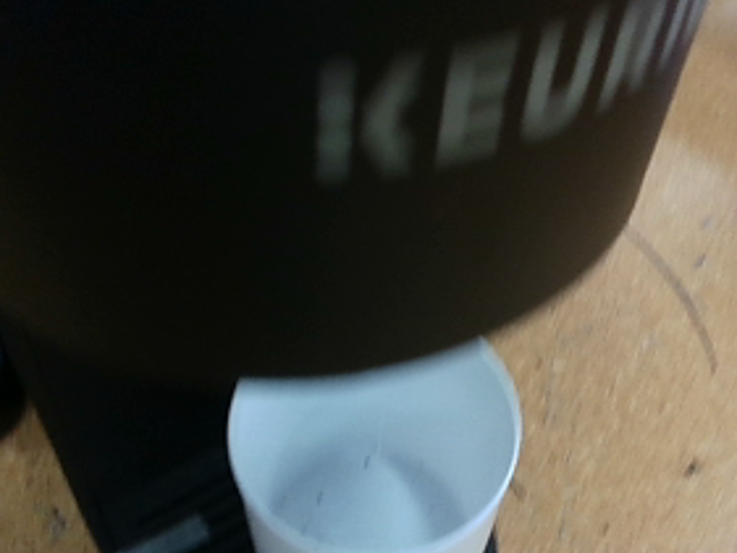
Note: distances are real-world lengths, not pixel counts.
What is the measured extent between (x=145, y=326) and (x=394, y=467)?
0.623ft

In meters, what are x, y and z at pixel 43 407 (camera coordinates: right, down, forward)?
(-0.091, 0.037, 0.229)

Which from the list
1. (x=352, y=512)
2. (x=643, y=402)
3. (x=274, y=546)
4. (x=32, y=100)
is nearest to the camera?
(x=32, y=100)

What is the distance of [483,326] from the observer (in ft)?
0.335

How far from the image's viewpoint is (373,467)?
27.1 cm

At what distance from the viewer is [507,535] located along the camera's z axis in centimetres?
29.9

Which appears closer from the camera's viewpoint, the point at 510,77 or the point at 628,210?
the point at 510,77

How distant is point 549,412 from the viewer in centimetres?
33.6

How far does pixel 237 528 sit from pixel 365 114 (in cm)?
22.1

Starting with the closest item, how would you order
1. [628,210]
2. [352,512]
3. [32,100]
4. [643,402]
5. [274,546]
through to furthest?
[32,100] < [628,210] < [274,546] < [352,512] < [643,402]

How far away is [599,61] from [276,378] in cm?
5.1

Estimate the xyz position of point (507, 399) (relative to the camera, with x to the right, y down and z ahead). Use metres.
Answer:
(0.035, 0.031, 0.205)

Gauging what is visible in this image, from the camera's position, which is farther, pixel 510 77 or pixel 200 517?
pixel 200 517

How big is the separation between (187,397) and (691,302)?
9.60 inches

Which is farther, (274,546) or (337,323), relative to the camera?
(274,546)

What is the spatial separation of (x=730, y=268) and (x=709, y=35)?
0.222m

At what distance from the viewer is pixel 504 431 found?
20.7cm

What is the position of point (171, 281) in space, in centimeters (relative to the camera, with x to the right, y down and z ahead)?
(-2.1, 0.1, 8.8)

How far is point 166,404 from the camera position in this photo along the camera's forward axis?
254mm

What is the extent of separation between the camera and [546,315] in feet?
1.219

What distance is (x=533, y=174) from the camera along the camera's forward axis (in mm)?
87

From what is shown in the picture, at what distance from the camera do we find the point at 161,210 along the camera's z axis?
3.19 inches
